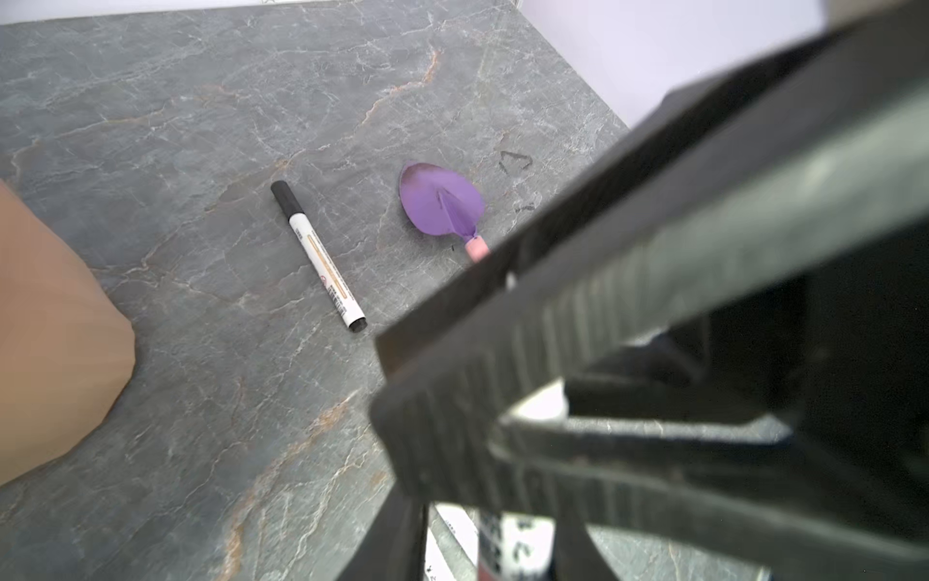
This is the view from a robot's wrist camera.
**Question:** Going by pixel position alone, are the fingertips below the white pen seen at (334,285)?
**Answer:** Yes.

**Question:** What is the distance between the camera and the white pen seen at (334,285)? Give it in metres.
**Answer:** Looks like 0.247 metres.

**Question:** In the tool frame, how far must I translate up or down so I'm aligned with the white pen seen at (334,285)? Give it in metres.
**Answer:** The gripper's vertical error to the white pen seen at (334,285), expressed in its own frame, is 0.023 metres down.

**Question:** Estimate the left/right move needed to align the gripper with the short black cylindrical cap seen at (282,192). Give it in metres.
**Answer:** About 0.152 metres to the left, I think.

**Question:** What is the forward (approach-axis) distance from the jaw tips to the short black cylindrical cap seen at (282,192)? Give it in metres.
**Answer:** The short black cylindrical cap seen at (282,192) is 0.213 metres ahead.

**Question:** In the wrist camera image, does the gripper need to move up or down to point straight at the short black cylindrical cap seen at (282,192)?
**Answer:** Head up to aim at the short black cylindrical cap seen at (282,192).

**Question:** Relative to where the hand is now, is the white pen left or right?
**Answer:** left

